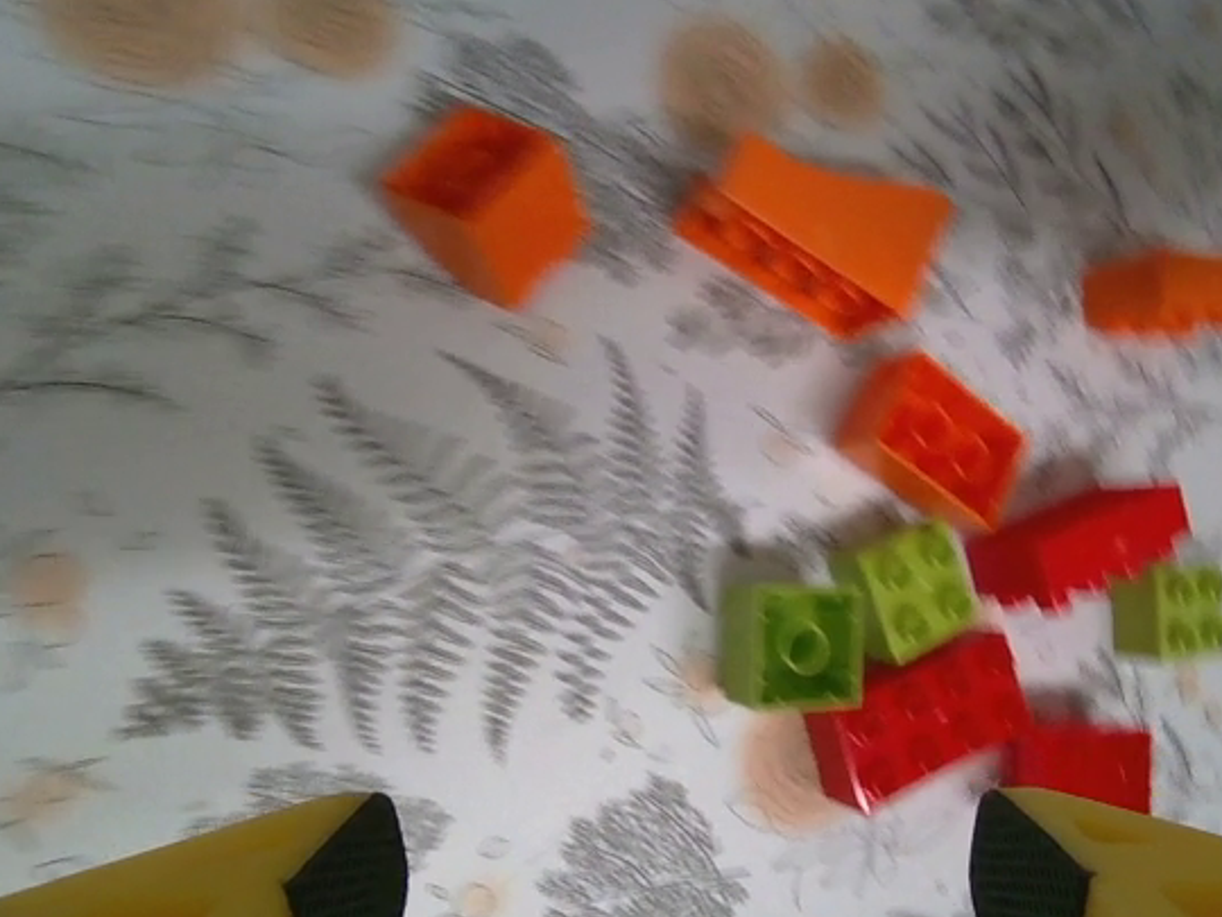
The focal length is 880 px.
Input: Facing the lens head-on, would the red lego at (951, 705) be off to your left or right?
Output: left
Input: Suppose the picture is shown in a mirror. Does the red lego at (951, 705) then appear on the left?
Output: yes
